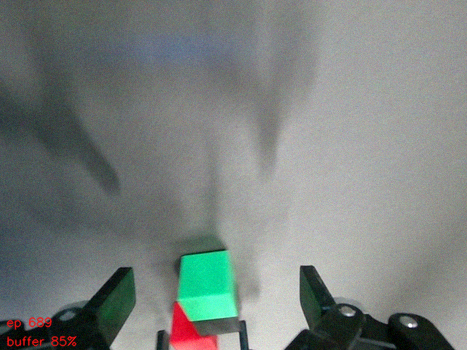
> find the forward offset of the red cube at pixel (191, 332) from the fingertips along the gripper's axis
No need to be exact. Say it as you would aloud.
six centimetres
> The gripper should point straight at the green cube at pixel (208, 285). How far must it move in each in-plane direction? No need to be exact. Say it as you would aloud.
left one centimetre; down one centimetre
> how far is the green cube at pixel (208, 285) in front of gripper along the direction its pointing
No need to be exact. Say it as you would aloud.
two centimetres
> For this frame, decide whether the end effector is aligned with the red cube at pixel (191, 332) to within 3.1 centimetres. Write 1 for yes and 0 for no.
0
